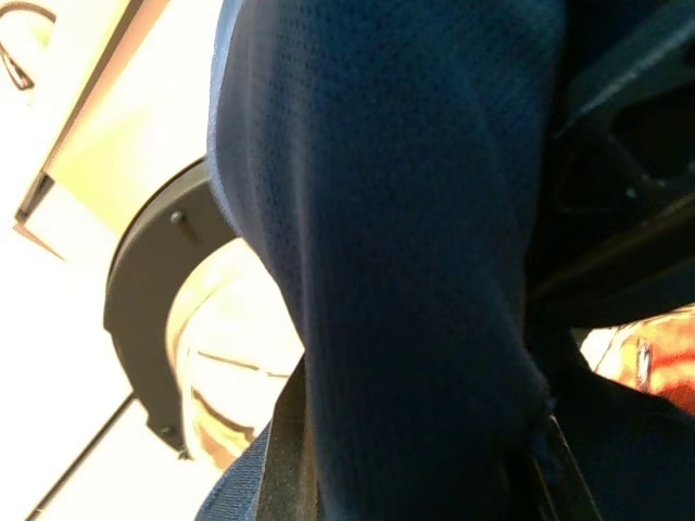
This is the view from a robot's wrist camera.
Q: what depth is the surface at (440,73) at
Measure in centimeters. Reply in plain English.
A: About 6.4 cm.
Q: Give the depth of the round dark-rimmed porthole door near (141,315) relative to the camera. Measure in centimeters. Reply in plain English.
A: 33.9 cm, roughly.
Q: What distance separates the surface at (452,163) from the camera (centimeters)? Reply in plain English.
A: 6.5 cm from the camera.
